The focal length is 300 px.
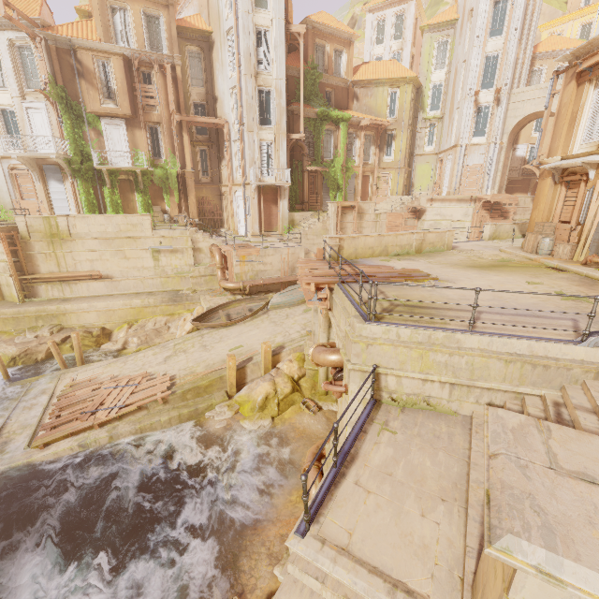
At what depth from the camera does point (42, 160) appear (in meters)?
22.8

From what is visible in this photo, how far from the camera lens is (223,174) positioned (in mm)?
28828

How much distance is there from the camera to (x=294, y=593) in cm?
401

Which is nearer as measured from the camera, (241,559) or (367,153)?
(241,559)

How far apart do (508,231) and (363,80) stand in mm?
21570

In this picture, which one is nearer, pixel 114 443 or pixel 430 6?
pixel 114 443

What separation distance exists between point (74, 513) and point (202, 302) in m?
13.1

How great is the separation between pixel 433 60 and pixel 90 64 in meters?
32.4

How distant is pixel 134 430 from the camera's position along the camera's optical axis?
41.4 ft

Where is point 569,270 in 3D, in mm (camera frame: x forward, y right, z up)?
(11938, 10762, 1138)

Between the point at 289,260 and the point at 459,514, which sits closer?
the point at 459,514

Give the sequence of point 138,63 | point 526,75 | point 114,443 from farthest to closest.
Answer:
point 526,75 > point 138,63 > point 114,443

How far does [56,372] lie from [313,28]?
115ft

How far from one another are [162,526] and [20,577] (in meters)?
3.74

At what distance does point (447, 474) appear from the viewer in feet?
17.5

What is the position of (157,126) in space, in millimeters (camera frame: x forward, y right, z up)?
(25031, -11851, 14432)

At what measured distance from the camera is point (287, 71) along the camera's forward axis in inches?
1110

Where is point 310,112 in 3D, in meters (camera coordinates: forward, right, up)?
(27.86, 1.00, 17.37)

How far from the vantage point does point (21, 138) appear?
814 inches

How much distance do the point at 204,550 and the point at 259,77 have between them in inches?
1135

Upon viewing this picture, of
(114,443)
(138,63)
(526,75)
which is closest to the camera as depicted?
(114,443)

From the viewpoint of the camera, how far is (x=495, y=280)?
10.8m

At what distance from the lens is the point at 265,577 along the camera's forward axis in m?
7.83
